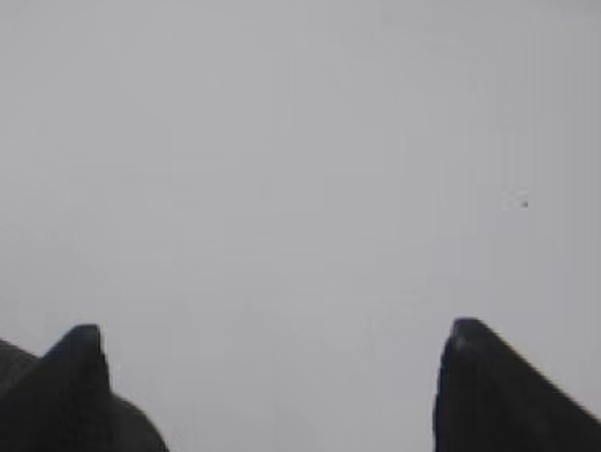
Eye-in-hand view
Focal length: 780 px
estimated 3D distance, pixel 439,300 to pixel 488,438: 300 millimeters
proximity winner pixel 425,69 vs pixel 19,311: Pixel 19,311
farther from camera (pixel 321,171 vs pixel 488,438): Pixel 321,171
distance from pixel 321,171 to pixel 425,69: 95 millimeters
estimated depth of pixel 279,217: 412 millimeters
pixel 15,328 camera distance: 380 millimeters
